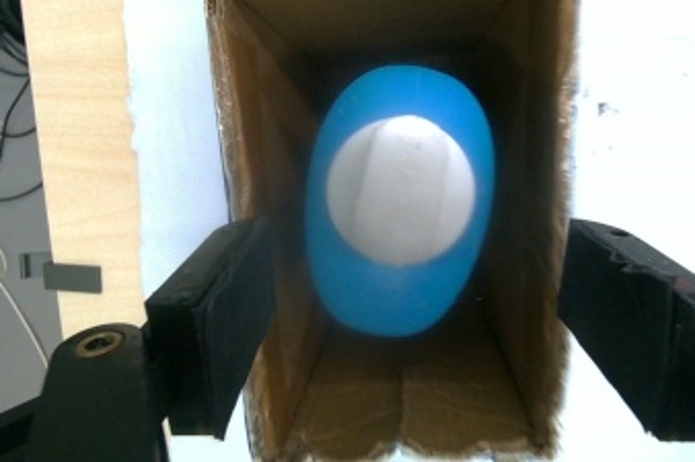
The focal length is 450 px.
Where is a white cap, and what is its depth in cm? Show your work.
Location: (401, 189)
Opposite edges: (349, 140), (452, 243)
Size in pixels = √((452 - 349)² + (243 - 140)²) = 146 px
Actual size ≈ 3.2 cm
Depth = focal length · actual size / size in pixels = 450 · 3.2 / 146 = 9.9 cm
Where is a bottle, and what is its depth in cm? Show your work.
Location: (358, 278)
Opposite edges: (399, 66), (399, 335)
Size in pixels = 335 - 66 = 269 px
Actual size ≈ 8.0 cm
Depth = focal length · actual size / size in pixels = 450 · 8.0 / 269 = 13.4 cm
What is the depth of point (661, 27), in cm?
26.8
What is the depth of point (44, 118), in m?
0.32
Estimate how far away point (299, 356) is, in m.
0.17
